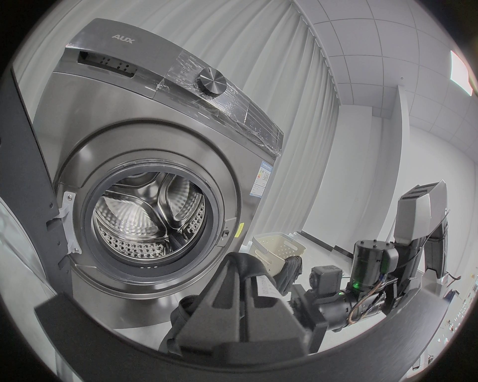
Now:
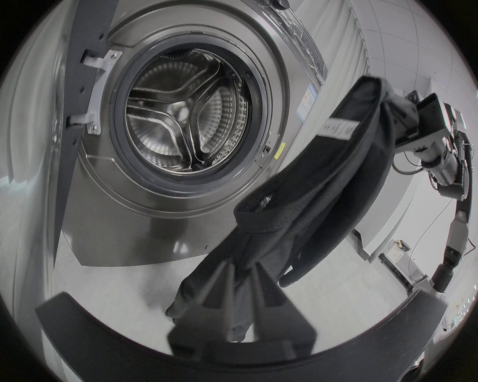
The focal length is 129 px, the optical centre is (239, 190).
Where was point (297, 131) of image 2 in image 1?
[255, 207]
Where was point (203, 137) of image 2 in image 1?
[175, 206]
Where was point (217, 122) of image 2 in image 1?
[185, 195]
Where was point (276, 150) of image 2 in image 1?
[235, 230]
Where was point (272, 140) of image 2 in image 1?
[230, 224]
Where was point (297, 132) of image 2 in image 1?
[255, 207]
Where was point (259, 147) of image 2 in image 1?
[216, 235]
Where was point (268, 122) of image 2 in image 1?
[222, 213]
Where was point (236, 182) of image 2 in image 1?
[201, 264]
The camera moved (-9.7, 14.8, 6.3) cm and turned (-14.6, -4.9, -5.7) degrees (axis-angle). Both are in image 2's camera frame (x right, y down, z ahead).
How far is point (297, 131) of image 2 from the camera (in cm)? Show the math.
Same point in image 1: (255, 207)
Lens distortion: too large to triangulate
Estimated depth: about 38.3 cm
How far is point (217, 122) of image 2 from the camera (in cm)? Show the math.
Same point in image 1: (185, 195)
Lens distortion: too large to triangulate
Estimated depth: about 54.6 cm
